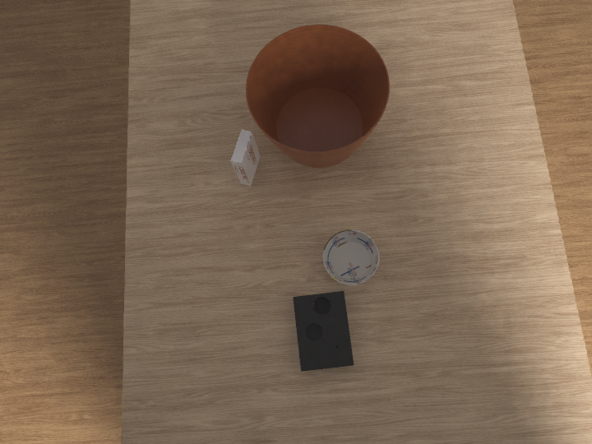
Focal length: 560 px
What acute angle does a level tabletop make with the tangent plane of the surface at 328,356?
About 0 deg.
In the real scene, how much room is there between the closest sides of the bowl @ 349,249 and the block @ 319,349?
About 0.5 in.
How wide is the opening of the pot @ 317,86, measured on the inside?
About 9.0 in.
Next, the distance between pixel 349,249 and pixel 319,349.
About 7.0 in.
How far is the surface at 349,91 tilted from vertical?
About 16 deg.
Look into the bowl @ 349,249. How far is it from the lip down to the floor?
About 1.0 in.
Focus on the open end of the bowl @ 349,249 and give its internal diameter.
About 3.6 in.
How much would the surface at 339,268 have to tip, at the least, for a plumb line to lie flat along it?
About 89 deg.
